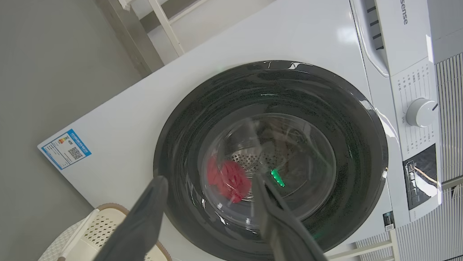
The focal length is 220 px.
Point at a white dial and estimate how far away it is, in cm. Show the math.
Position in the image: (420, 113)
Edges: (416, 126), (425, 98)
Size in the image = sqrt((425 - 416)^2 + (126 - 98)^2) = 29 px
Real size: about 5.0 cm
Distance from the camera = focal length * real size / size in the image = 220 * 5.0 / 29 = 37.9 cm
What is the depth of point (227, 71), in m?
0.358
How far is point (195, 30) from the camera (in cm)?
101.5
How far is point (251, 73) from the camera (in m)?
0.349
